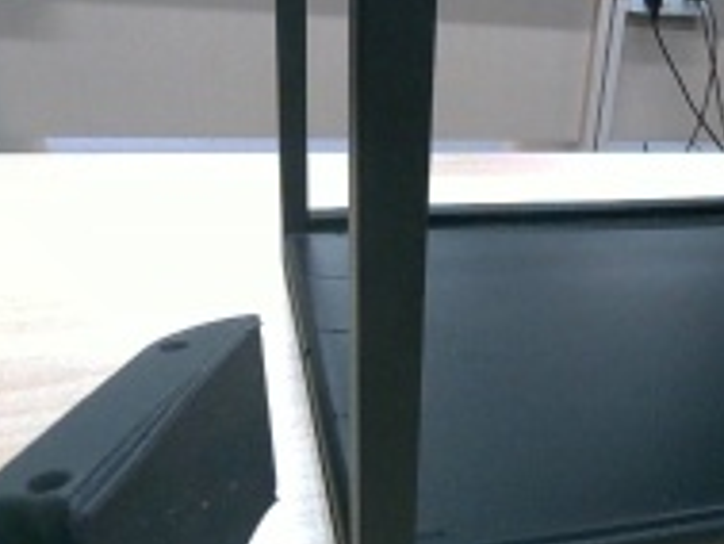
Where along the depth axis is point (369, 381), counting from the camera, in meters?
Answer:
Roughly 0.121m
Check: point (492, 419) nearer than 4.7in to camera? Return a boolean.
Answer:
False
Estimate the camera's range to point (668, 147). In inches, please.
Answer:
Roughly 60.9in
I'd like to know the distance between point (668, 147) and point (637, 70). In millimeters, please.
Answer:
Roughly 172mm
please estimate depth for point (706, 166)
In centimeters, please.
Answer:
Roughly 43.8cm
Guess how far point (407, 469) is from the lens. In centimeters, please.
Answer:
Roughly 12.8cm
